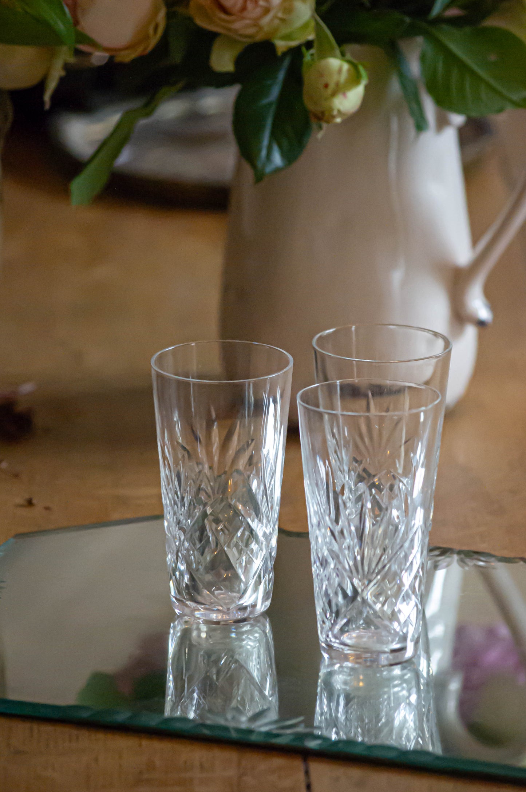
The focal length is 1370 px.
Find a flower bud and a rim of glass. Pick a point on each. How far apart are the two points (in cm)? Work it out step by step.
Flower bud: at (333, 88), depth ≈ 71.0 cm
Rim of glass: at (218, 343), depth ≈ 65.6 cm
Offset across the image ≈ 14.6 cm
Depth offset = 71.0 - 65.6 = 5.4 cm
Distance = √(offset across the image² + depth offset²) = √(14.6² + 5.4²) = 15.6 cm
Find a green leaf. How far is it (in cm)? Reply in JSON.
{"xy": [272, 115], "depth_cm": 76.9}
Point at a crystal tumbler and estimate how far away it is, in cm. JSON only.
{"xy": [369, 512], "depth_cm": 60.2}
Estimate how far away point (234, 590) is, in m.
0.641
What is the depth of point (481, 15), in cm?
78.5
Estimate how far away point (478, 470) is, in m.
0.823
